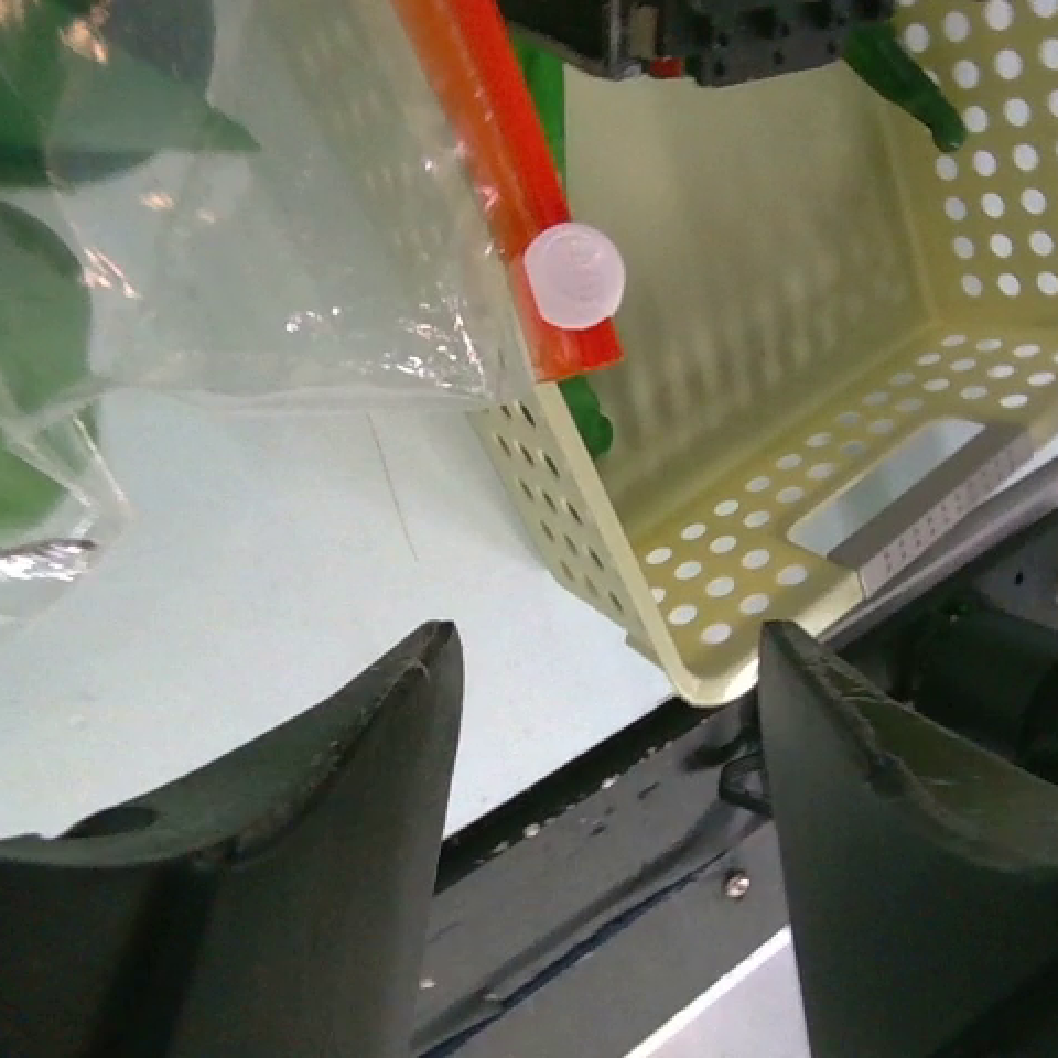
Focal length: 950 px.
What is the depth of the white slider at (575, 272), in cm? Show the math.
Real span ≈ 1.6 cm
Edge pixels: (559, 223), (594, 328)
Apparent span = √((594 - 559)² + (328 - 223)²) = 111 px
Distance = focal length · real span / apparent span = 950 · 1.6 / 111 = 13.7 cm
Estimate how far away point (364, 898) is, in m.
0.090
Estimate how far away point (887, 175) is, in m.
0.346
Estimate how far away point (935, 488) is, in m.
0.291
